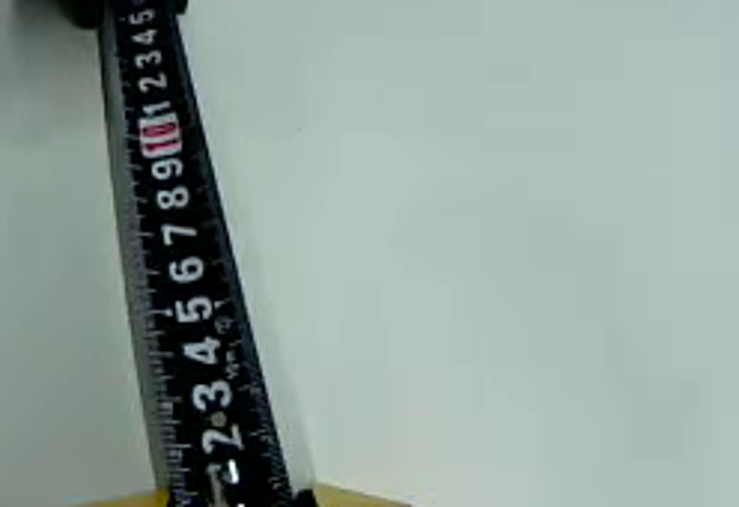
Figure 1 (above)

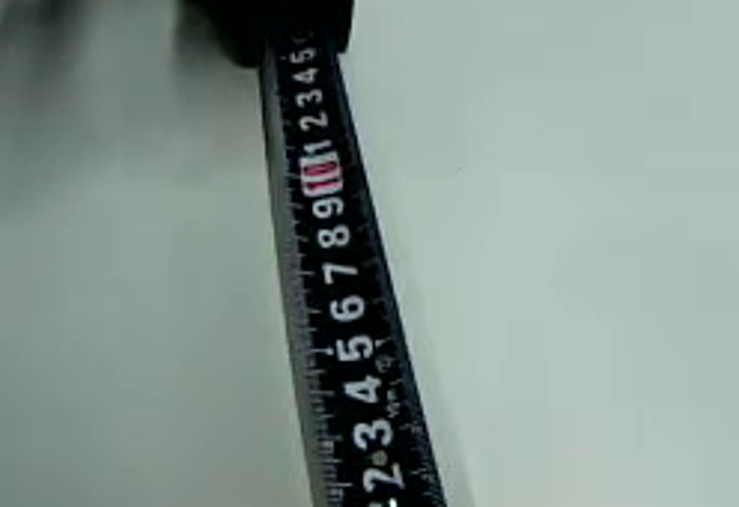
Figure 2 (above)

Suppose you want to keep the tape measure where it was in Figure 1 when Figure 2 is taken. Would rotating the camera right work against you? no
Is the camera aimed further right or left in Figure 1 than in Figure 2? right
